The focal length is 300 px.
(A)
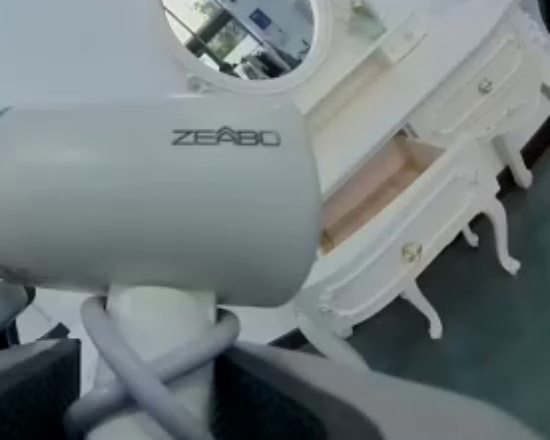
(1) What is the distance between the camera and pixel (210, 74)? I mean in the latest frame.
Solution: About 90.3 centimeters
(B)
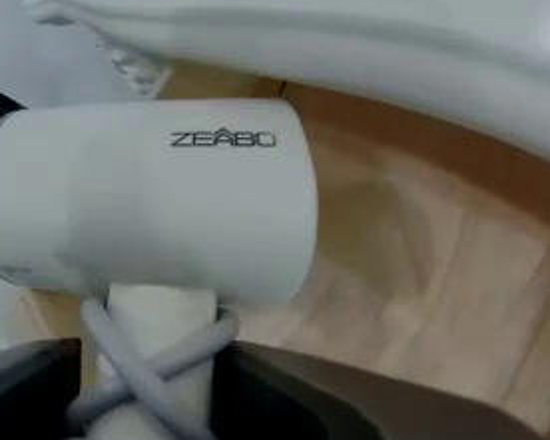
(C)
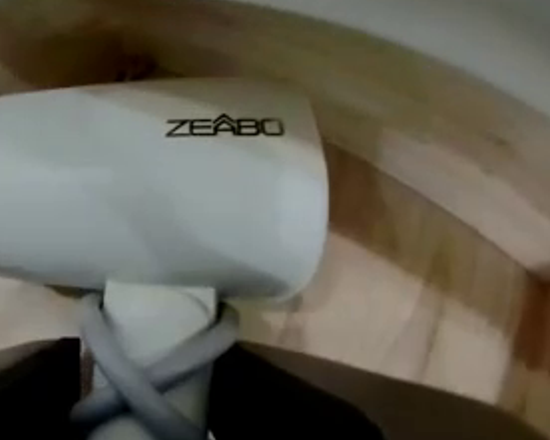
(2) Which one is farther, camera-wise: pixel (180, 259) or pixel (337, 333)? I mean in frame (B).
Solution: Pixel (337, 333)
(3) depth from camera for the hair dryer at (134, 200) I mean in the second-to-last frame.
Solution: About 7.0 centimeters
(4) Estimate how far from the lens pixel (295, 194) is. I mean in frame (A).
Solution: About 8.9 centimeters
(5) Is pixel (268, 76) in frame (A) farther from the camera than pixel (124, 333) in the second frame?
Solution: Yes
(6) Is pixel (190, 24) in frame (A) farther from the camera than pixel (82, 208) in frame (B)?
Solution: Yes
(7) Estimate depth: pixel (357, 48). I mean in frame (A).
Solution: About 95.2 centimeters
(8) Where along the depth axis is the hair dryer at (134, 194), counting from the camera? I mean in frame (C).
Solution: About 6.9 centimeters
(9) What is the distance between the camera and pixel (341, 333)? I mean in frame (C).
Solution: About 12.9 centimeters
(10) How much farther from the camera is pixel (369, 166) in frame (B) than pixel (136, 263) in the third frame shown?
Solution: 12.0 centimeters
